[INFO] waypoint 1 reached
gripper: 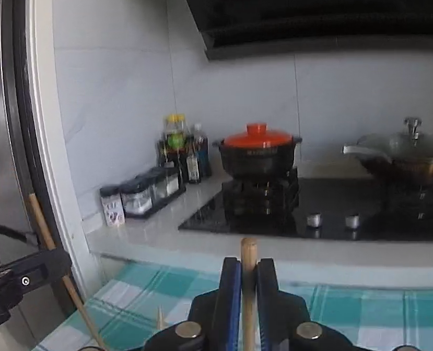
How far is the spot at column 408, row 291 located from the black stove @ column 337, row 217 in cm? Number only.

27

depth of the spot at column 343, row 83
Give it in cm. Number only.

99

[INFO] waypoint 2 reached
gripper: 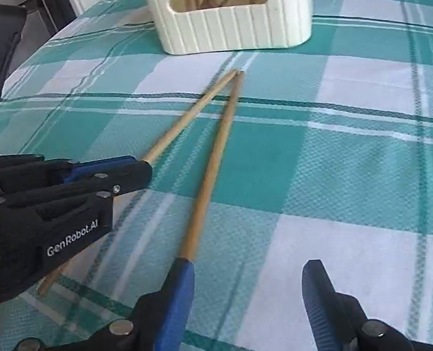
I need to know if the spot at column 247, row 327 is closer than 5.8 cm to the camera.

No.

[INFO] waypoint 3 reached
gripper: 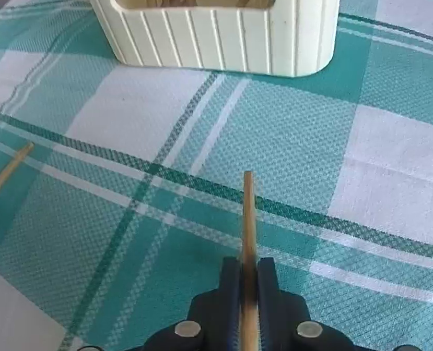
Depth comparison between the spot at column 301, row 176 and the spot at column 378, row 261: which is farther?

spot at column 301, row 176

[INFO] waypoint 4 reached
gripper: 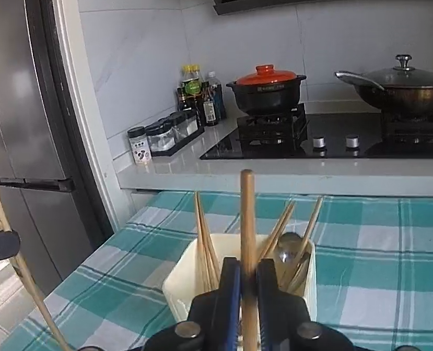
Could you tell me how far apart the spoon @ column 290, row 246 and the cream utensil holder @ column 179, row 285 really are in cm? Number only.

14

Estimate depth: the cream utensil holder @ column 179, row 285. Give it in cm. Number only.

37

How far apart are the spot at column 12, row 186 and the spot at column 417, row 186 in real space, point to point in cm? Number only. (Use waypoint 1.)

111

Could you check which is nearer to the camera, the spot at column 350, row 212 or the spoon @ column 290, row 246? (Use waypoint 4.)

spoon @ column 290, row 246

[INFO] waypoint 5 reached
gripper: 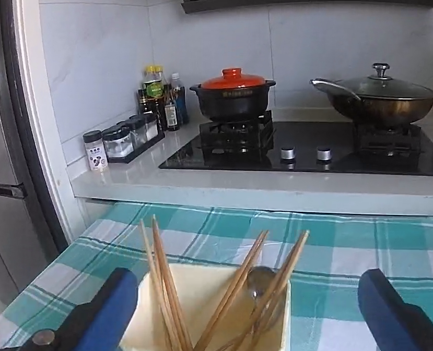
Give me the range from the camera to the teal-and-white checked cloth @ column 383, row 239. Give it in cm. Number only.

53

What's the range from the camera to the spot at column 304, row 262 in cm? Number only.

52

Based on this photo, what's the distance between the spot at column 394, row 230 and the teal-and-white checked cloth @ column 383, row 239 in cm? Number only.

4

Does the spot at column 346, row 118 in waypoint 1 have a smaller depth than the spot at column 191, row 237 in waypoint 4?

No.

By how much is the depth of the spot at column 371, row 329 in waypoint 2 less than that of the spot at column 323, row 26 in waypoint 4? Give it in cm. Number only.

98

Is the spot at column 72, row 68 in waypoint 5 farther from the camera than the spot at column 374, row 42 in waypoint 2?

Yes.

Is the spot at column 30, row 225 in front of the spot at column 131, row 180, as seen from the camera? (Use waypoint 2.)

Yes.

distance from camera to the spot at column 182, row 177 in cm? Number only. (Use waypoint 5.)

78

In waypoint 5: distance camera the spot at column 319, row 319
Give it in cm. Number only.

40

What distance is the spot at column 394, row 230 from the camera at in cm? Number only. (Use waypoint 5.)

54

